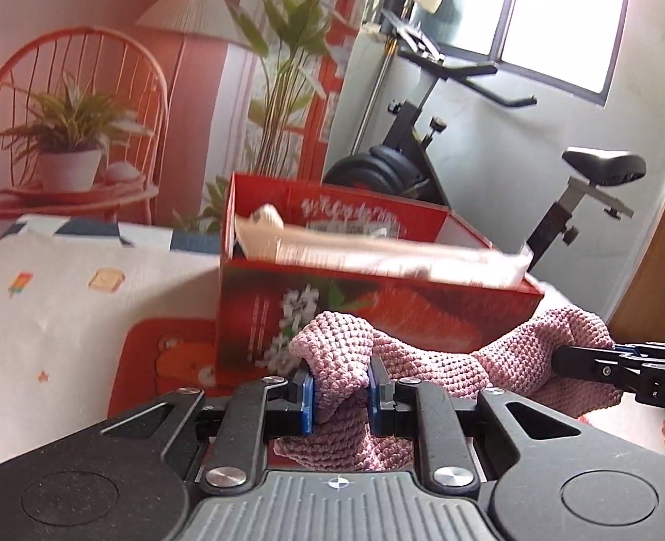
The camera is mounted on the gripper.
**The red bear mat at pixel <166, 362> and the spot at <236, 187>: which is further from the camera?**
Looks like the spot at <236, 187>.

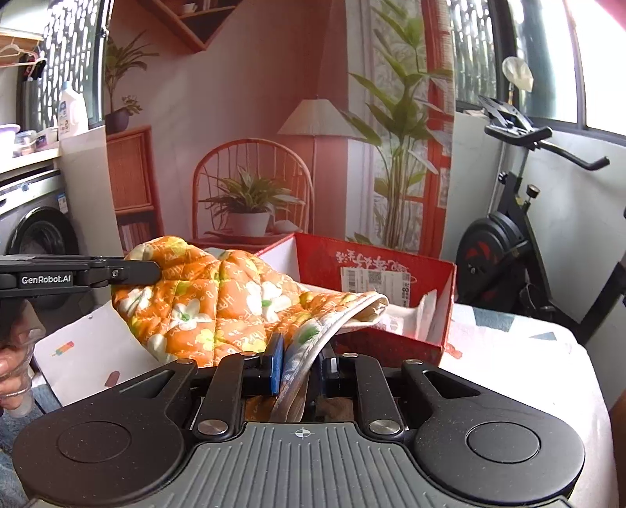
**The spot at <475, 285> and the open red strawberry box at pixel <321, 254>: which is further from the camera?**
Looks like the spot at <475, 285>.

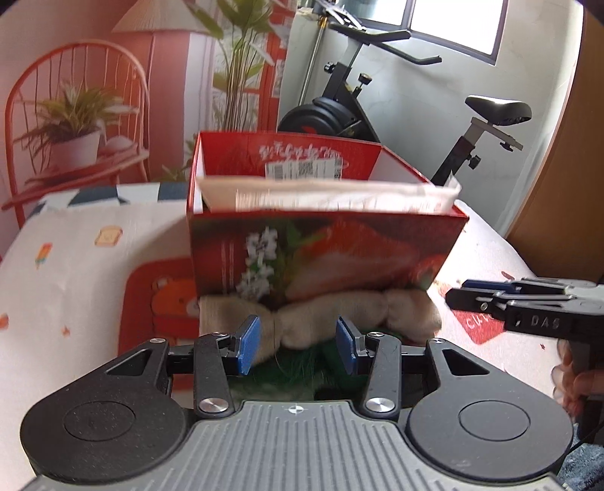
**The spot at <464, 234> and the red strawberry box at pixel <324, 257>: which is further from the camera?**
Looks like the spot at <464, 234>.

